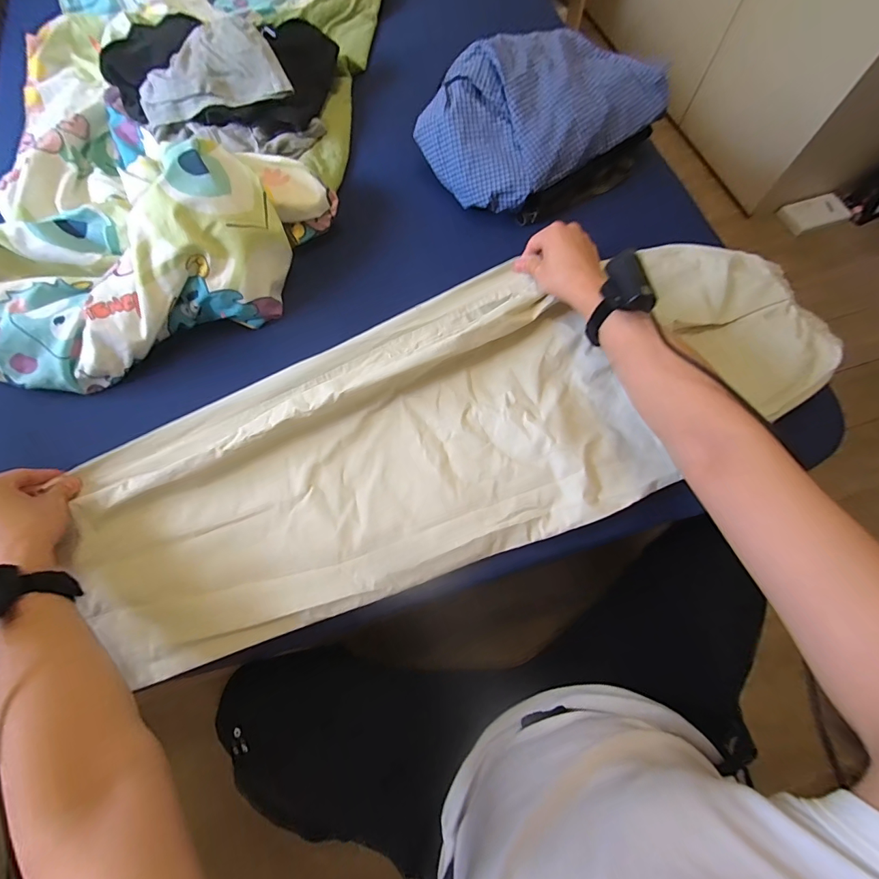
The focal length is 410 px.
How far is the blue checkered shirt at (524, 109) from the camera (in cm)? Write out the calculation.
Opposite edges: (455, 199), (663, 67)
True size ≈ 39.1 cm
Apparent size = √((663 - 455)² + (199 - 67)²) = 246 px
Distance = focal length · true size / apparent size = 410 · 39.1 / 246 = 65.2 cm
